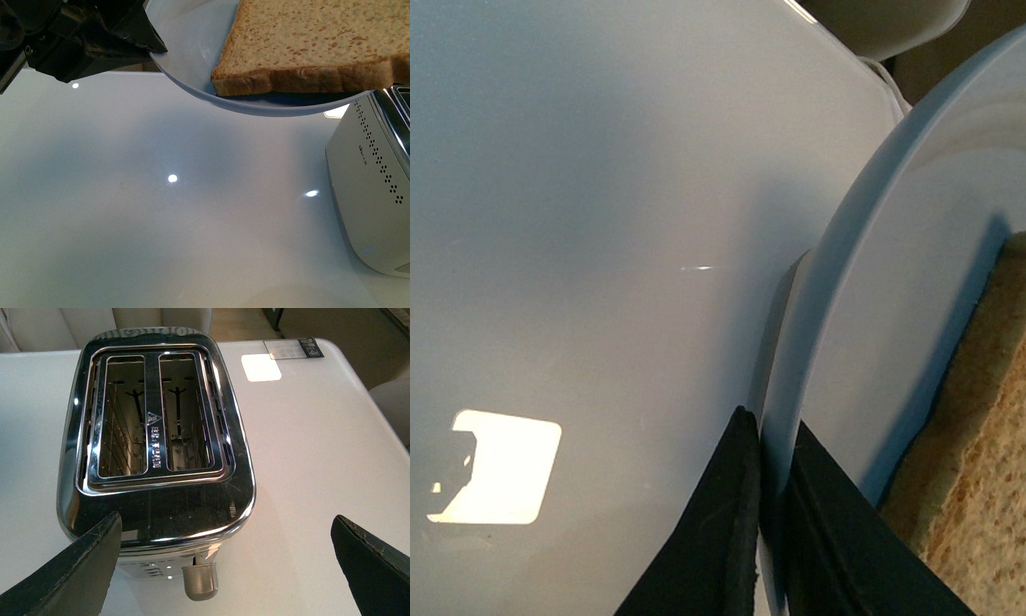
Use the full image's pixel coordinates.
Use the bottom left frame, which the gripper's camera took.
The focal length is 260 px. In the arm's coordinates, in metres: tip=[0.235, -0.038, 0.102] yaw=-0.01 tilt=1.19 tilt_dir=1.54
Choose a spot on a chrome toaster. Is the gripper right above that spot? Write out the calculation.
Chrome toaster: pixel (154, 436)
Going straight down, the gripper lands at: (203, 597)
Error right in the image ≈ -0.047 m
Error up in the image ≈ 0.105 m
Image right, in the arm's axes = (cos(yaw), sin(yaw)) = (cos(-0.01), sin(-0.01)) = (1.000, -0.010)
Image up, in the arm's axes = (-sin(yaw), cos(yaw)) = (0.010, 1.000)
Move = error right · image right + error up · image up = -0.047 · (1.000, -0.010) + 0.105 · (0.010, 1.000) = (-0.046, 0.105) m
Goal = tip + move = (0.235, -0.038) + (-0.046, 0.105) = (0.189, 0.067) m
Length of the move = √((-0.046)² + 0.105²) = 0.115 m
Lined up (within 0.02 m)? 0.115 ≥ 0.02, so no
